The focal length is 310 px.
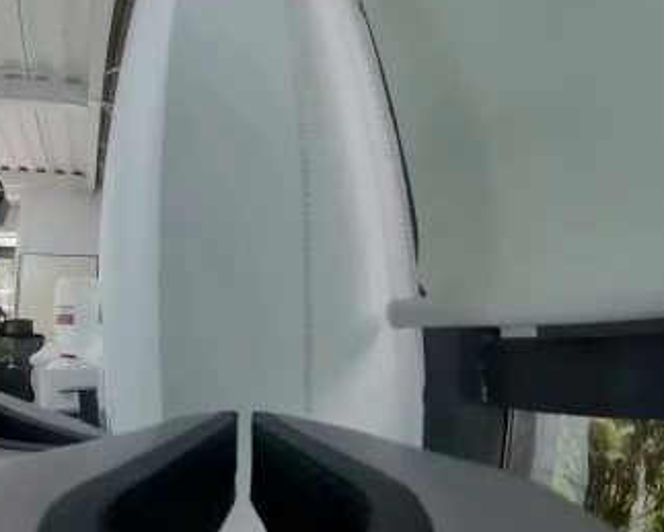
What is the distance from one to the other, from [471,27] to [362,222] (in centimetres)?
17.0

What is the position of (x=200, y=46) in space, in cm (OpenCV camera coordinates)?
(-8.0, -15.2, 17.2)

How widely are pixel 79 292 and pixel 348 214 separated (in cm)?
156.4

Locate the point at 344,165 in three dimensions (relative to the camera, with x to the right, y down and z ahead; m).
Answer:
(0.012, -0.079, 0.243)

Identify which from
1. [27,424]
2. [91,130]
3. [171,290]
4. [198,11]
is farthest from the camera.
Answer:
[91,130]

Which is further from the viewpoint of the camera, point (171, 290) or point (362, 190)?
point (362, 190)

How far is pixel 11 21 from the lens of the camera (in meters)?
0.938

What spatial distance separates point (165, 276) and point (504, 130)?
0.737 feet

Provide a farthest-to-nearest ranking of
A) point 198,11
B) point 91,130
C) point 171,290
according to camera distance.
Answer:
point 91,130, point 198,11, point 171,290

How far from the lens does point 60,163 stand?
8.723 feet

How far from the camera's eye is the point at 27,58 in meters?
1.250

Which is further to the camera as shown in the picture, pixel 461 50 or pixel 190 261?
pixel 461 50

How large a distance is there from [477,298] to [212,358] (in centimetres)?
16.9

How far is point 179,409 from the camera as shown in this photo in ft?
0.449

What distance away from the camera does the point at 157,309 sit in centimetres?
13.8

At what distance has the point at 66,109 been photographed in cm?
182.3

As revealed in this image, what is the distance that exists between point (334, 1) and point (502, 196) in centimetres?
27.8

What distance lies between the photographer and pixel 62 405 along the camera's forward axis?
1.019 meters

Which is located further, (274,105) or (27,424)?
(274,105)

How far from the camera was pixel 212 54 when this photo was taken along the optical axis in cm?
17.7

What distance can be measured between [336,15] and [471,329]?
0.337m

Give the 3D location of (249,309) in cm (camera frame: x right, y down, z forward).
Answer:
(-4.6, 2.5, 17.2)

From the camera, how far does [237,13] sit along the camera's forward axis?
19.8 cm
